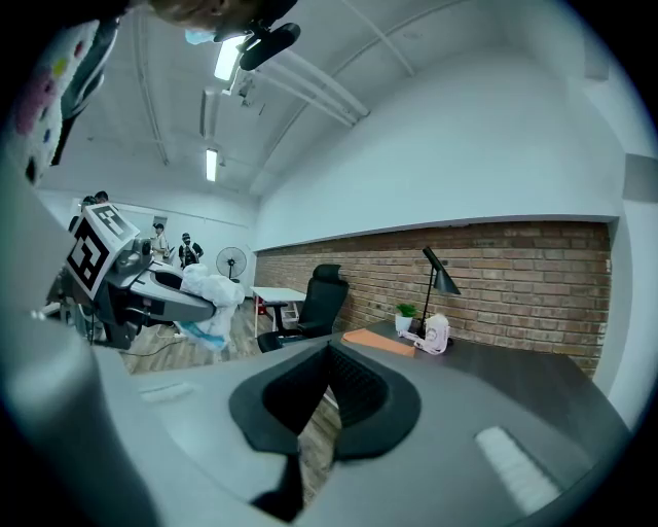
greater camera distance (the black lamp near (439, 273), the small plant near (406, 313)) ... The small plant
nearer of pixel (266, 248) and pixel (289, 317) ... Pixel (289, 317)
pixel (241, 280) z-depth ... 4.18 m
